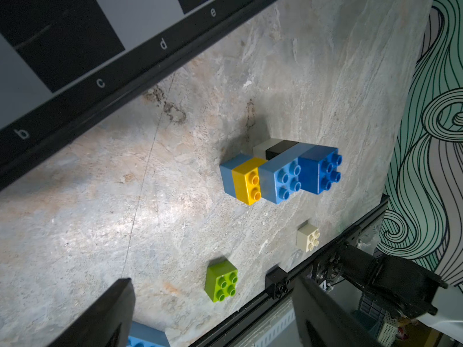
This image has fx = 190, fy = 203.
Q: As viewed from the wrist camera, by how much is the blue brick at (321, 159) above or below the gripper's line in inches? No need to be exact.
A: Move 1 inch up.
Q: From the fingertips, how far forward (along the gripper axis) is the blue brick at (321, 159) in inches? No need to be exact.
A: 4 inches.
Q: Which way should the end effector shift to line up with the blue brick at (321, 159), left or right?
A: Right!
